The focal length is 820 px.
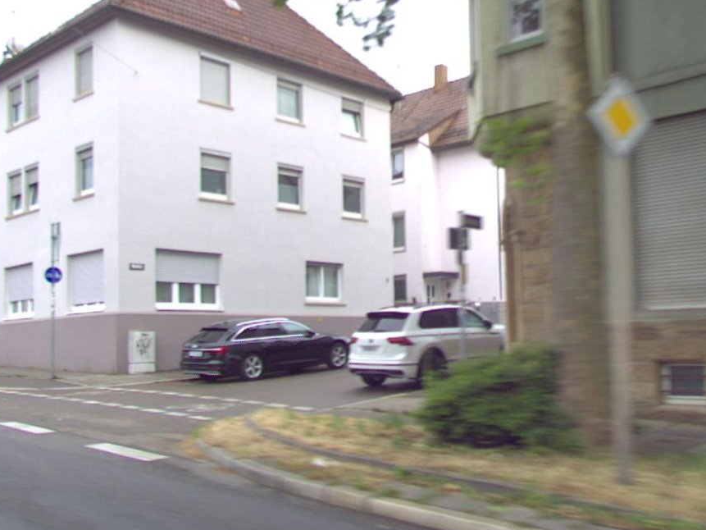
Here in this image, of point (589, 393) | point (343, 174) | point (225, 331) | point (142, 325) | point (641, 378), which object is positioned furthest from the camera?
point (343, 174)

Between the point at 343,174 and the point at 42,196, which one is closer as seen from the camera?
the point at 42,196

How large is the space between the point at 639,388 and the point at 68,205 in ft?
71.9

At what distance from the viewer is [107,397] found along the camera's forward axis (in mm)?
17196

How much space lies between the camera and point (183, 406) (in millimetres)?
15160

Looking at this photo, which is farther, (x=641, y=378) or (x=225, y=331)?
(x=225, y=331)

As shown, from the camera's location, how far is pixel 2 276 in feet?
91.3

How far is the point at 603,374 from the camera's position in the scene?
6246 millimetres

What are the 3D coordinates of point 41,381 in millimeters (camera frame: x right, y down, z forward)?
(-7820, 2896, 21603)

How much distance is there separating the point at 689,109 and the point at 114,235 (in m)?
16.0

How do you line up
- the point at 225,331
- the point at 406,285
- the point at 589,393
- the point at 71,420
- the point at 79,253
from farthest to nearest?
the point at 406,285 → the point at 79,253 → the point at 225,331 → the point at 71,420 → the point at 589,393

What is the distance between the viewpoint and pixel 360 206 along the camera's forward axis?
2998 centimetres

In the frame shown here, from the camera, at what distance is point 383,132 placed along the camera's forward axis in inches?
1176

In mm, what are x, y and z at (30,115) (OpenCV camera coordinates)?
(-10028, -4544, 27105)

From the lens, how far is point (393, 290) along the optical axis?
29577mm

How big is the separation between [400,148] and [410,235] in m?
3.77

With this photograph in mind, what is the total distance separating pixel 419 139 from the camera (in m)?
35.8

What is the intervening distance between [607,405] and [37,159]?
23.5 meters

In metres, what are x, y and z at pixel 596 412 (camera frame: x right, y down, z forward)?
(1.90, 1.11, 6.18)

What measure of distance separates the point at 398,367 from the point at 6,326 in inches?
648

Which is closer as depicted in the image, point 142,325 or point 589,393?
point 589,393

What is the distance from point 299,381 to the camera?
800 inches

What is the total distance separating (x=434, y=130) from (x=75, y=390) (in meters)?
21.8
